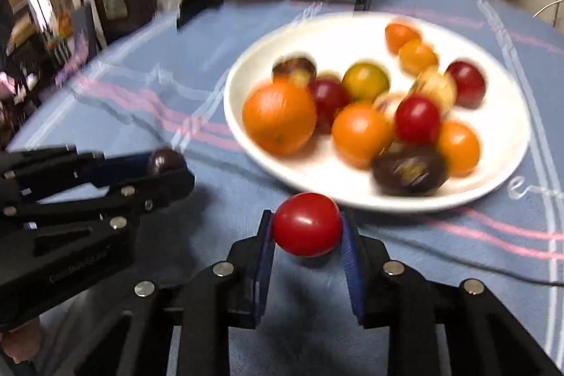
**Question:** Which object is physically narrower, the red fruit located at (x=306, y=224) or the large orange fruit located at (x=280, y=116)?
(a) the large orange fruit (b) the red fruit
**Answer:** (b) the red fruit

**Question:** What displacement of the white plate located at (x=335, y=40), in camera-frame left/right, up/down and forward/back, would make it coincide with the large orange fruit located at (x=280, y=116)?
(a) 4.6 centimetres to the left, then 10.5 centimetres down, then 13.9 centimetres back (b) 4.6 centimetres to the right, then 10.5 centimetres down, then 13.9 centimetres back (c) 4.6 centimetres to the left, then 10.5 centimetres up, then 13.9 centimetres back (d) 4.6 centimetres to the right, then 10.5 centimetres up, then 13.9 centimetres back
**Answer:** (a) 4.6 centimetres to the left, then 10.5 centimetres down, then 13.9 centimetres back

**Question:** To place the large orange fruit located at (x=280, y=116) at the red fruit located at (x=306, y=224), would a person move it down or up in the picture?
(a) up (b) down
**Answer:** (b) down

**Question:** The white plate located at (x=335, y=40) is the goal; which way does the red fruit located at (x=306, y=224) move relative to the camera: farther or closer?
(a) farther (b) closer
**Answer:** (a) farther

